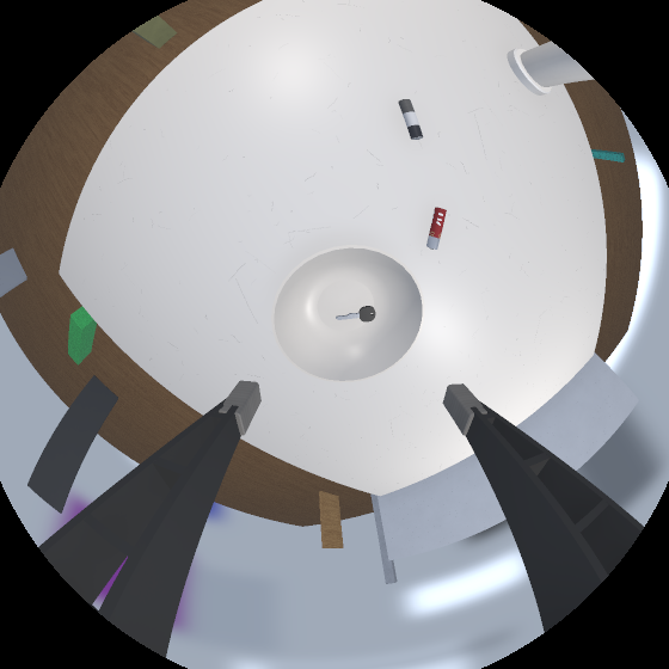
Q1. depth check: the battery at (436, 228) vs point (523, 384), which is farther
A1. Point (523, 384)

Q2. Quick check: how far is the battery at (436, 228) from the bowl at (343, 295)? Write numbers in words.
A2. One hundred thirty-eight millimetres

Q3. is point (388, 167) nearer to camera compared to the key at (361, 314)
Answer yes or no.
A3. Yes

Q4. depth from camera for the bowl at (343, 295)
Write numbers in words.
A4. Two hundred seventy millimetres

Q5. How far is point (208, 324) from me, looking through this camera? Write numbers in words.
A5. Two hundred seventy-nine millimetres

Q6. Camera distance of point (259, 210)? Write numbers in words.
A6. Two hundred twelve millimetres

